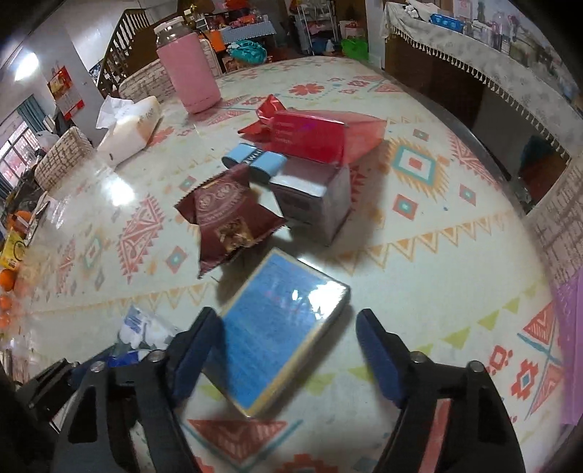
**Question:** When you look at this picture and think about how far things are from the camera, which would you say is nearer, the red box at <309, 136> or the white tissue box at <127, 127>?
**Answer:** The red box.

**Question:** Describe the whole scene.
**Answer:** A table with a cream covering printed with colourful geometric shapes fills most of the view, and a black gripper reaches in from the bottom. A blue and orange block, a shiny brown wrapper, a light-blue item and some red and grey packages are grouped on it, with a pink bottle and a tissue box farther back. Behind the table are a wooden staircase railing, woven chairs and other household items.

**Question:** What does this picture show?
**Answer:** A dark gripper reaches over a patterned table toward a blue and orange block, with several small packages lying just beyond it.

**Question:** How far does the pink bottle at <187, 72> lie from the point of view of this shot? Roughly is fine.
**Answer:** Around 236 mm.

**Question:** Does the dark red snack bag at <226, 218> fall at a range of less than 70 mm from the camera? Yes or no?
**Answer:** No.

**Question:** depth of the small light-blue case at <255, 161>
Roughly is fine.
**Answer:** Around 178 mm.

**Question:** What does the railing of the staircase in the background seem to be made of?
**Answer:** Dark wood

